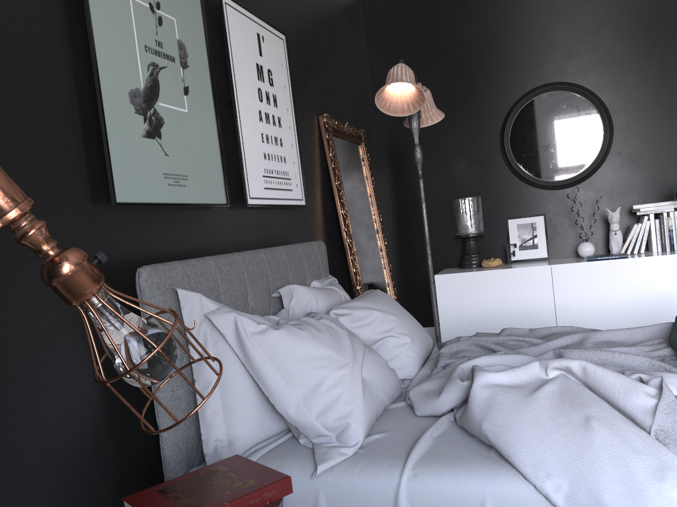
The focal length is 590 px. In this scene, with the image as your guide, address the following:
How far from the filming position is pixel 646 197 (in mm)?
4927

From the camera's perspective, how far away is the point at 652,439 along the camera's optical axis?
1.62m

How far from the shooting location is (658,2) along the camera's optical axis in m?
4.77

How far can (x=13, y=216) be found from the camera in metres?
0.85

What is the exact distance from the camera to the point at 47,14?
1913mm

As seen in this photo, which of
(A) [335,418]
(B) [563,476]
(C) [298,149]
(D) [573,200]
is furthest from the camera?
(D) [573,200]

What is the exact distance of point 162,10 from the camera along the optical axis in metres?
2.43

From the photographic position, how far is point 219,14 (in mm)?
2976

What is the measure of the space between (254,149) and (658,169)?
141 inches

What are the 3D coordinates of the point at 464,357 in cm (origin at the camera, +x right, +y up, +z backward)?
(58, -43, -270)

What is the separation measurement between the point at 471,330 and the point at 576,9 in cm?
287

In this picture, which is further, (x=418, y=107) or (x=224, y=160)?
(x=418, y=107)

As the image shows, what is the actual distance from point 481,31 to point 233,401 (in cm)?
440

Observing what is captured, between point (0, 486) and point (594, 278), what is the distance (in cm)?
414

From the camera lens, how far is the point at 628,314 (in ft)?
14.6

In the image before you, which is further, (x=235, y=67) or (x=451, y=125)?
(x=451, y=125)

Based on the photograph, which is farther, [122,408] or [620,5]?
[620,5]

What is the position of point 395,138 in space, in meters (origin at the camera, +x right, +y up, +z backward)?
(0.54, 1.21, -5.59)

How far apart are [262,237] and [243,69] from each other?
0.89 meters

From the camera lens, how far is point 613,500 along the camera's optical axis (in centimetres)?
155

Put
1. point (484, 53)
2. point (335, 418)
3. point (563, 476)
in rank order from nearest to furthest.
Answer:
point (563, 476) → point (335, 418) → point (484, 53)

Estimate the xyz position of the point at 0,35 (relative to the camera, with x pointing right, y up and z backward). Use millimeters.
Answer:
(-999, 678, -1732)

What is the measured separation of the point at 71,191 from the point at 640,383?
6.28 ft
